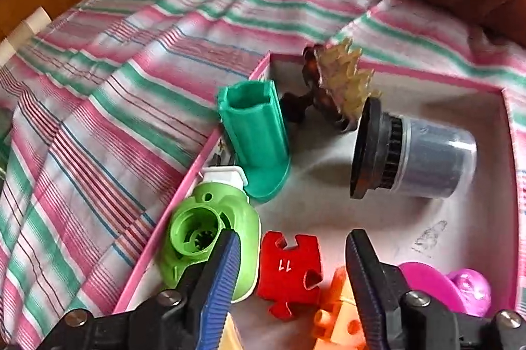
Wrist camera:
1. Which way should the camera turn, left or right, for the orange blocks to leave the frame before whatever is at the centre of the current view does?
left
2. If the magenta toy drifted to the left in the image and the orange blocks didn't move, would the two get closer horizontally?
yes
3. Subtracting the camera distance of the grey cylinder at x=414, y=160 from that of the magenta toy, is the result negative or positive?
negative
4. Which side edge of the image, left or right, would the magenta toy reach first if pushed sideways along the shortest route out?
right
